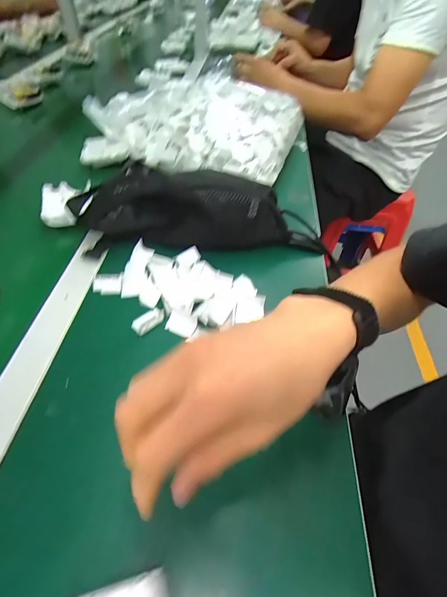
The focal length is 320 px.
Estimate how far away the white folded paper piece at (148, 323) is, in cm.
35.9
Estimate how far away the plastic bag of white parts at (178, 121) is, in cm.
60.0
